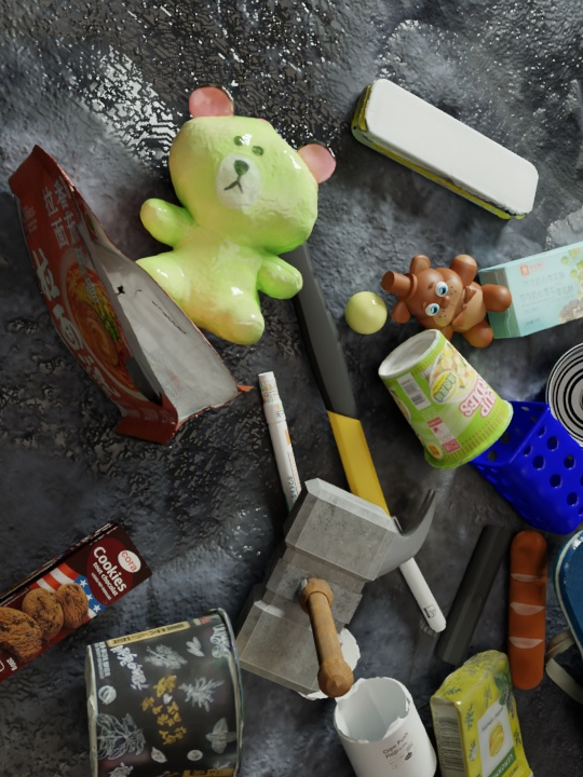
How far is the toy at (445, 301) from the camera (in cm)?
95.7
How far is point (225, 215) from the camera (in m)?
0.786
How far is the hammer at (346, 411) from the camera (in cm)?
92.1
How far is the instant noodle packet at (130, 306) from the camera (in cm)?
75.1
